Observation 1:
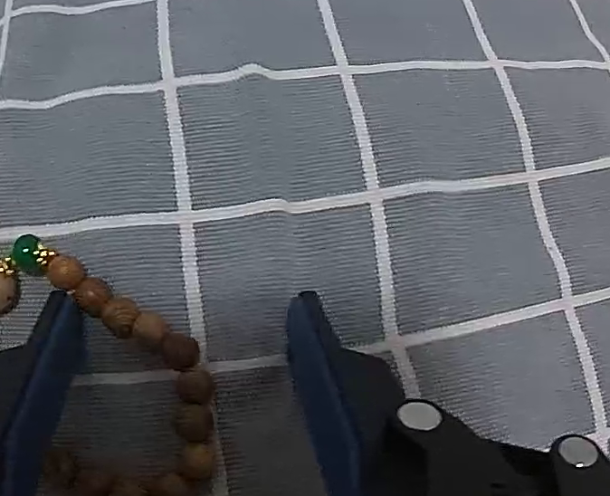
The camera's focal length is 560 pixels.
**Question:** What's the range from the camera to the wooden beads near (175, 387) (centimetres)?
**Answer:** 11.0 centimeters

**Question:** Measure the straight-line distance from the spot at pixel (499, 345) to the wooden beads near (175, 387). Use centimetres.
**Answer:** 7.4 centimeters

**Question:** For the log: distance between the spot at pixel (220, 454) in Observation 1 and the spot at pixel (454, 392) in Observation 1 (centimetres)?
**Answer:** 5.3 centimeters

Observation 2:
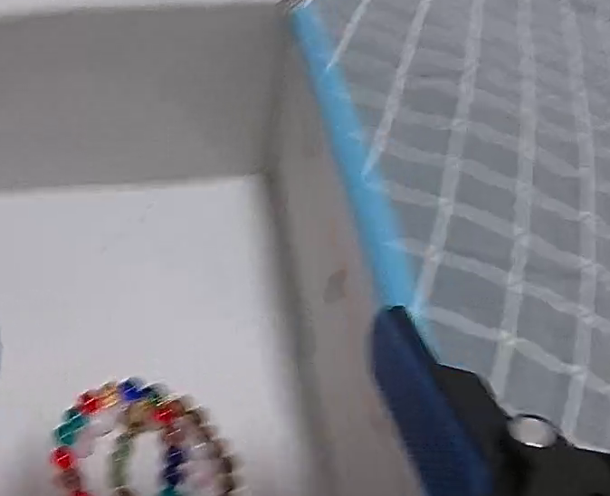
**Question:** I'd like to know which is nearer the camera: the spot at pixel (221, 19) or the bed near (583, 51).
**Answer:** the spot at pixel (221, 19)

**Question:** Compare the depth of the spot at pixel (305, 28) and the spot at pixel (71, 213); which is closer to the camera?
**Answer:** the spot at pixel (305, 28)

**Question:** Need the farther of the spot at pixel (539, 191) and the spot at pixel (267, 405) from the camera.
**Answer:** the spot at pixel (539, 191)

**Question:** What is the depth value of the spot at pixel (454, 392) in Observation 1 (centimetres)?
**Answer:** 12.1 centimeters

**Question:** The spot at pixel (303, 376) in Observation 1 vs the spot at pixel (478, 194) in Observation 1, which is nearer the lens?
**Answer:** the spot at pixel (303, 376) in Observation 1

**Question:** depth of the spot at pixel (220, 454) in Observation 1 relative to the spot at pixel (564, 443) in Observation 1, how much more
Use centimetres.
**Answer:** 2.9 centimeters

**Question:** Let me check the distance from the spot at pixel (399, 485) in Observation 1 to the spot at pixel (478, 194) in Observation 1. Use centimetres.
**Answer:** 8.6 centimeters

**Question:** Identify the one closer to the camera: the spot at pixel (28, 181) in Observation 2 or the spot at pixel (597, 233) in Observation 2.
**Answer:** the spot at pixel (28, 181) in Observation 2

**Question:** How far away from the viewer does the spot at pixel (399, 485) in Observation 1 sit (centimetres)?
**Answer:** 7.4 centimeters

